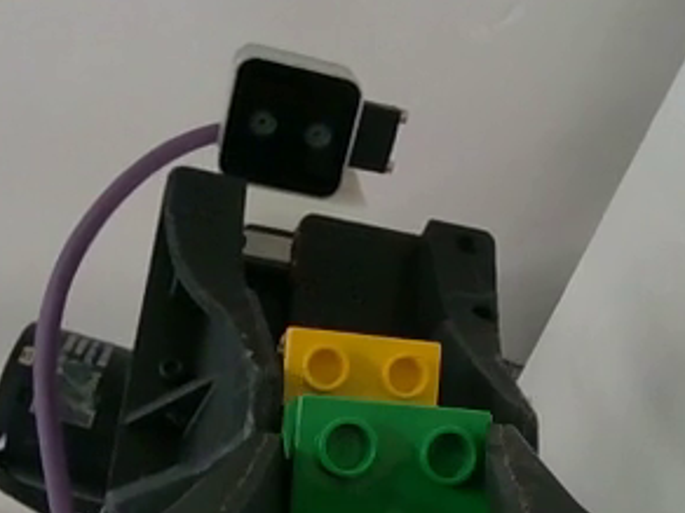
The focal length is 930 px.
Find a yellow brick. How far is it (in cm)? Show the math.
Position in the image: (350, 366)
Edges: (284, 365), (436, 367)
Size in the image = sqrt((436 - 284)^2 + (367 - 365)^2) = 152 px
Real size ≈ 3.0 cm
Distance = focal length * real size / size in the image = 930 * 3.0 / 152 = 18.4 cm
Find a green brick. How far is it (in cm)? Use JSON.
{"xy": [385, 474], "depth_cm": 14.6}
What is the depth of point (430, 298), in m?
0.26
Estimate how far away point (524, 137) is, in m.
0.68
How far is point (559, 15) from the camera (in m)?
0.64
